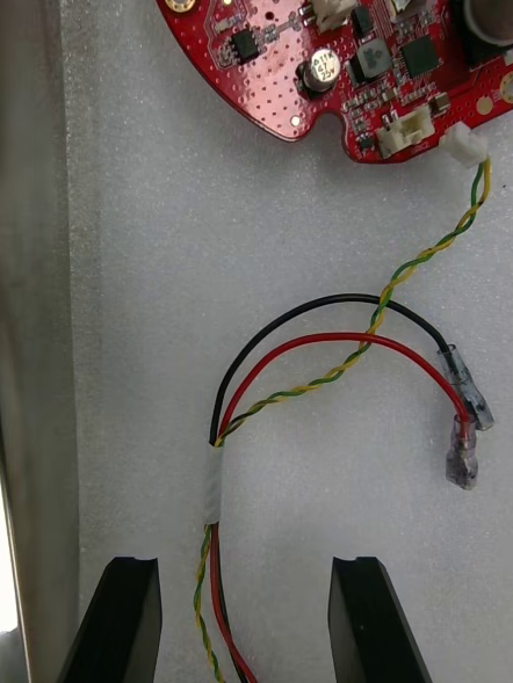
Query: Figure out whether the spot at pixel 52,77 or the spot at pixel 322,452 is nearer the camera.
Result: the spot at pixel 52,77
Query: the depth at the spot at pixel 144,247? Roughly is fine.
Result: 11 centimetres
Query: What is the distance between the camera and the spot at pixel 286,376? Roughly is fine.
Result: 12 centimetres
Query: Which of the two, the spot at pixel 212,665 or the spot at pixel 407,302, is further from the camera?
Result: the spot at pixel 212,665
